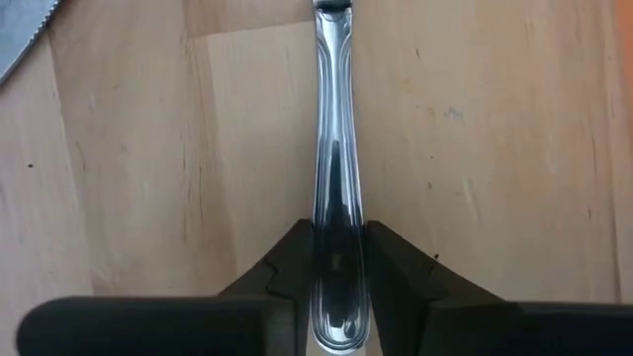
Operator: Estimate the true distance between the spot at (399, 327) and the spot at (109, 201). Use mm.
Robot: 83
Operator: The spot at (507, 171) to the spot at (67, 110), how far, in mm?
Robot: 129
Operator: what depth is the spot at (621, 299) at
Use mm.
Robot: 103
